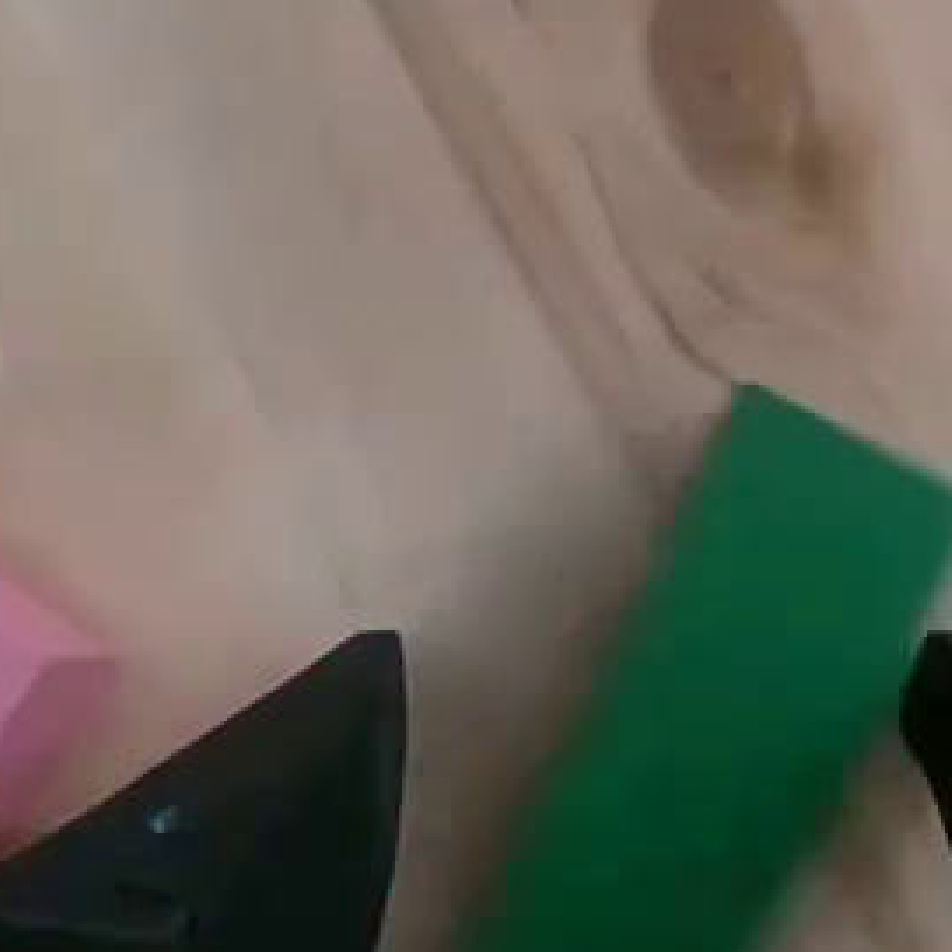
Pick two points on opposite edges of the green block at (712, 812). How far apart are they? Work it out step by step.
Actual span ≈ 2.3 cm
Edges: (576, 744), (808, 860)
Apparent span = √((808 − 576)² + (860 − 744)²) = 259 px
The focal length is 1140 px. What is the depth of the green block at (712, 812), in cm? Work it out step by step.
Distance from the camera = focal length × actual span / apparent span = 1140 × 2.3 / 259 = 10.1 cm
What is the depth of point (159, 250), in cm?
12.1
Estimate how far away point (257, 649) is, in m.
0.12
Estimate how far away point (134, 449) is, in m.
0.12
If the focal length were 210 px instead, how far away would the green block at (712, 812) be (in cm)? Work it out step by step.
Distance from the camera = focal length × actual span / apparent span = 210 × 2.3 / 259 = 1.9 cm
